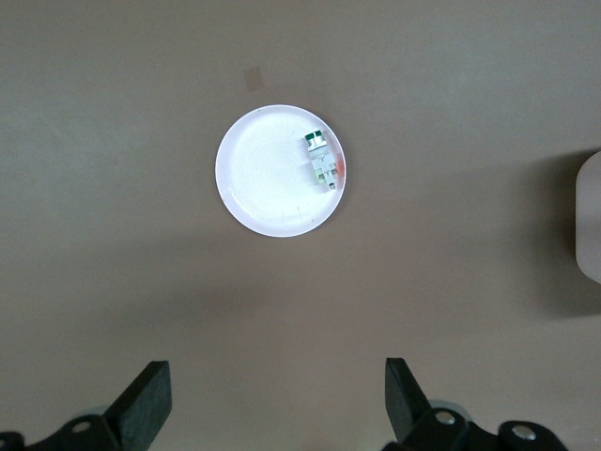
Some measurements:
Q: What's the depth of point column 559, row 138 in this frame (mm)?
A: It's roughly 515 millimeters from the lens.
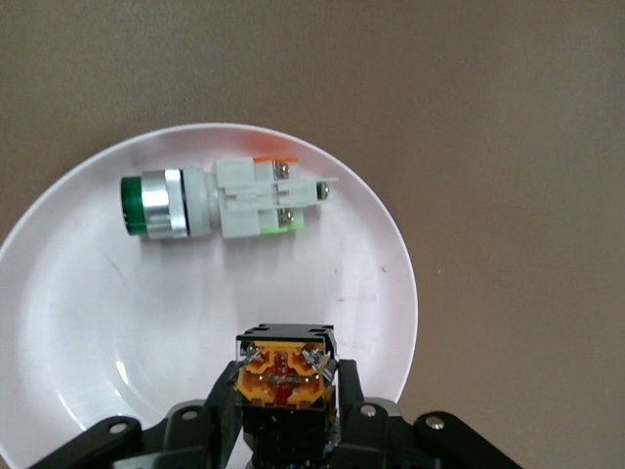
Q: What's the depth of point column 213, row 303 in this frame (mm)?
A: It's roughly 178 millimeters from the lens.
